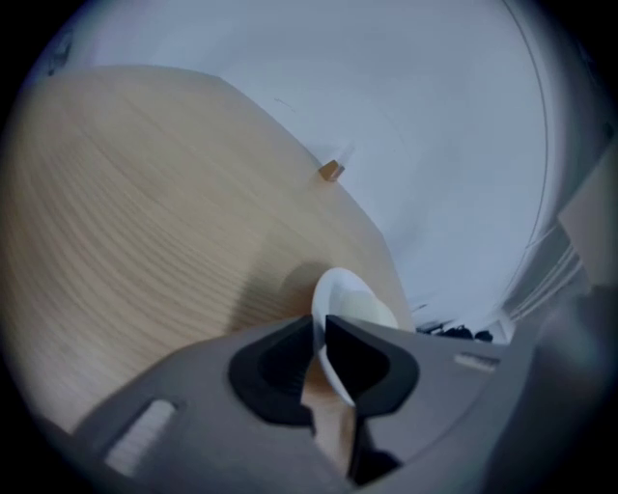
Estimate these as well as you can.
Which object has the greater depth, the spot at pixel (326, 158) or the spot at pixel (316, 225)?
the spot at pixel (326, 158)
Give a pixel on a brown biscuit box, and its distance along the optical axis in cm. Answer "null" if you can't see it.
null
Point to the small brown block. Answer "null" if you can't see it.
(330, 170)
